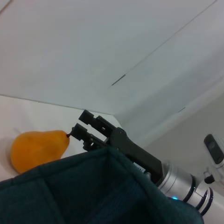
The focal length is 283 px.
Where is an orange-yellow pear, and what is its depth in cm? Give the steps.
Pixel: (39, 149)
Endpoints: (10, 157), (66, 136)
Size in pixels = √((66 - 10)² + (157 - 136)²) = 60 px
Actual size ≈ 8.2 cm
Distance from the camera = focal length × actual size / size in pixels = 283 × 8.2 / 60 = 38.7 cm
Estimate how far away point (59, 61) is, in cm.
48.7
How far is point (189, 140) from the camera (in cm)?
157.9
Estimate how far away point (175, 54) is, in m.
0.72
